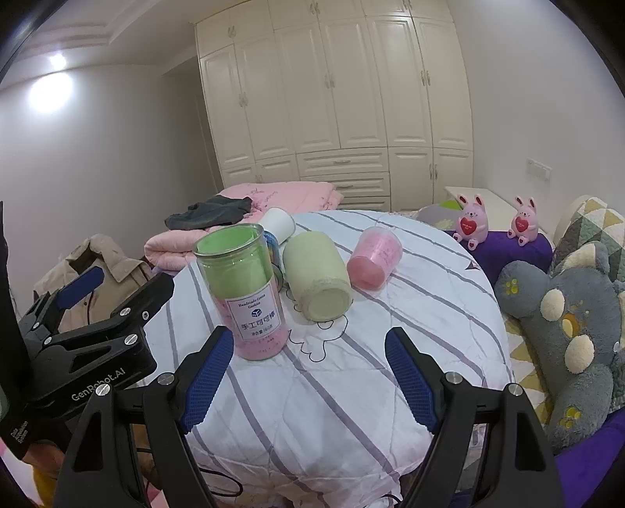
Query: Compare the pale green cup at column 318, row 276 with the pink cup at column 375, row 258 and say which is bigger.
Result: The pale green cup
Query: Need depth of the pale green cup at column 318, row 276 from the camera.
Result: 25.4 centimeters
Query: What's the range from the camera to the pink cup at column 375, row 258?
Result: 28.8 centimeters
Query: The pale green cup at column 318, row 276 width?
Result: 6.9 centimeters
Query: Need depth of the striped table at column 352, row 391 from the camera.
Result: 19.2 centimeters
